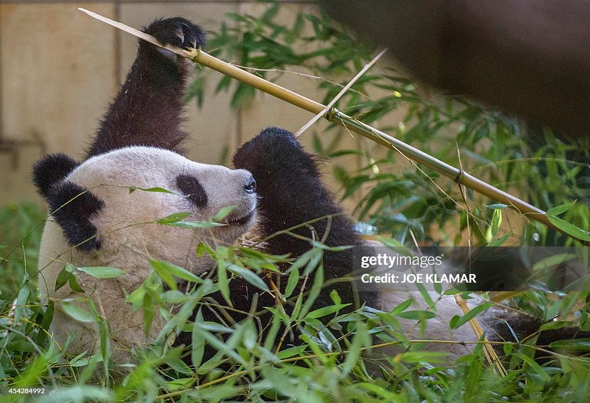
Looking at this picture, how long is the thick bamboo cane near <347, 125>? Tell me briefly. In real life, the thick bamboo cane near <347, 125> is about 0.96 m long.
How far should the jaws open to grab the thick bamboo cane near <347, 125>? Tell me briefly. Measured across, the thick bamboo cane near <347, 125> comes to 0.02 m.
